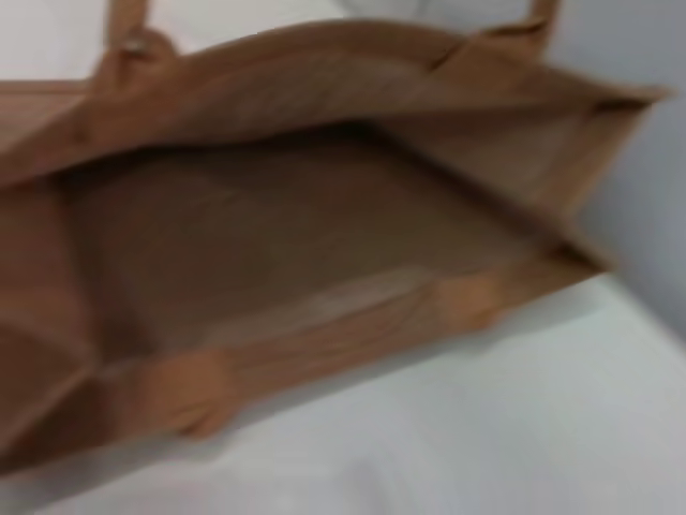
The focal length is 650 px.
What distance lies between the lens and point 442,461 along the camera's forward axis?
281mm

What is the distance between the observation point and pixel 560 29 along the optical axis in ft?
1.436

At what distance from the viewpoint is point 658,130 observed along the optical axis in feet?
1.315

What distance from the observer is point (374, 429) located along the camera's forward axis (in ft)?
0.934

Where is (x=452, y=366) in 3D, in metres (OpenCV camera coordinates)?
(0.050, 0.053, 0.319)

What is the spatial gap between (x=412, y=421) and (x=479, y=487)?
0.129ft

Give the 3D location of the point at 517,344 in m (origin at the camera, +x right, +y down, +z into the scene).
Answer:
(0.087, 0.045, 0.340)

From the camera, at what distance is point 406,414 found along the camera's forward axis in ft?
0.964

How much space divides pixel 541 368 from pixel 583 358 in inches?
1.16

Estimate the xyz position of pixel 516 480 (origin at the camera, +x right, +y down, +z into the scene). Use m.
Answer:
(0.072, 0.096, 0.284)

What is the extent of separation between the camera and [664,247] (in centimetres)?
41.9

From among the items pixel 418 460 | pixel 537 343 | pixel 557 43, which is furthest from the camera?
pixel 557 43

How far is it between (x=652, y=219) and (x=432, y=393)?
0.699 feet

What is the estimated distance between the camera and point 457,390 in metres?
0.310

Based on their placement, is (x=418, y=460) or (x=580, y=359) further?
(x=580, y=359)

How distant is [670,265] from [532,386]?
161 millimetres

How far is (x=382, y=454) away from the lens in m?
0.277

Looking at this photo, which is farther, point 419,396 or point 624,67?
point 624,67

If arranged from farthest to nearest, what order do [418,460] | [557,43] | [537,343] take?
[557,43]
[537,343]
[418,460]

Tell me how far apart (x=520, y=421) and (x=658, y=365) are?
4.21 inches

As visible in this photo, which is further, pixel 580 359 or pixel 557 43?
pixel 557 43

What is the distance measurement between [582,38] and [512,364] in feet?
0.750

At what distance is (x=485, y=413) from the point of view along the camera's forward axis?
12.01 inches
